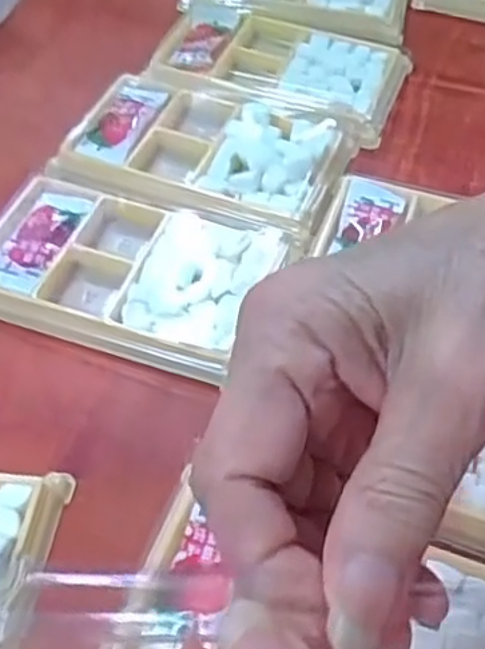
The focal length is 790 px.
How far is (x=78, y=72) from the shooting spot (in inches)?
17.36

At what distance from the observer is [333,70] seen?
0.427 metres

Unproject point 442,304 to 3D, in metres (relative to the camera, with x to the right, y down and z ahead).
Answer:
(0.043, -0.004, 0.167)

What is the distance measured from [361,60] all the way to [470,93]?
2.58 inches

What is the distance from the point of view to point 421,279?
17.0 cm

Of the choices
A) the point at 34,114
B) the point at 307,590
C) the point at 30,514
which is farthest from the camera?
the point at 34,114

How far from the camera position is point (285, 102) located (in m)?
0.410

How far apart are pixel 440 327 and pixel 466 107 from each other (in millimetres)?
300

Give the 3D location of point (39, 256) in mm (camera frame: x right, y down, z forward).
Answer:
(-88, -30, 355)

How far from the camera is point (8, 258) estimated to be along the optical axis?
355mm

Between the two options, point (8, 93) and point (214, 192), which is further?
point (8, 93)

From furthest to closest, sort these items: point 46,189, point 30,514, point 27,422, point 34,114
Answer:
point 34,114 → point 46,189 → point 27,422 → point 30,514

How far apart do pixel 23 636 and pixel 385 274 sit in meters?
0.181

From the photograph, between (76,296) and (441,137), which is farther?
(441,137)

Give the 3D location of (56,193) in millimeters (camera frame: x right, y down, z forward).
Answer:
(-86, -62, 376)

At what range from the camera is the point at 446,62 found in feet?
1.480

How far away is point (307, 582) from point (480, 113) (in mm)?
334

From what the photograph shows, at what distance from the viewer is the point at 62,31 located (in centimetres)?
45.9

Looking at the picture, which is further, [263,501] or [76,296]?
[76,296]

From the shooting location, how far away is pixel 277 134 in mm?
398

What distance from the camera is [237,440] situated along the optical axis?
16.4 cm

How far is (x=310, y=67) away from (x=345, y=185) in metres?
0.094

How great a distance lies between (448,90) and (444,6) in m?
0.079
